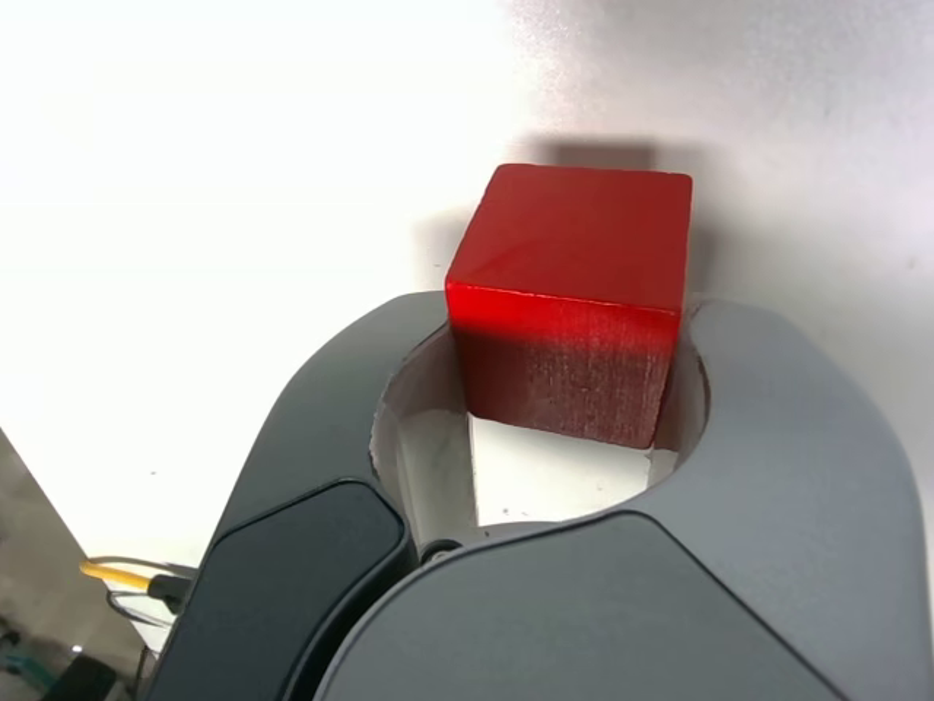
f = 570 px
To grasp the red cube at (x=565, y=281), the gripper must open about 0.039 m.
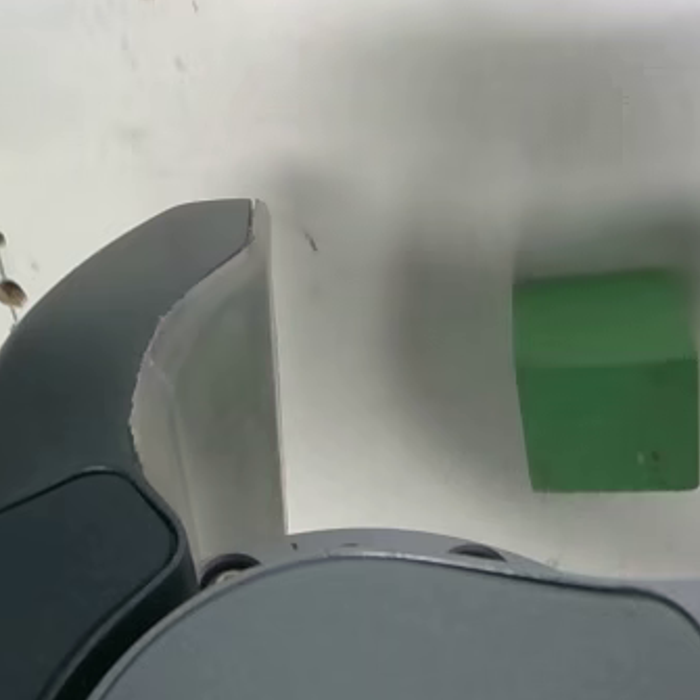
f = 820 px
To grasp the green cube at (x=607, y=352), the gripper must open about 0.038 m.
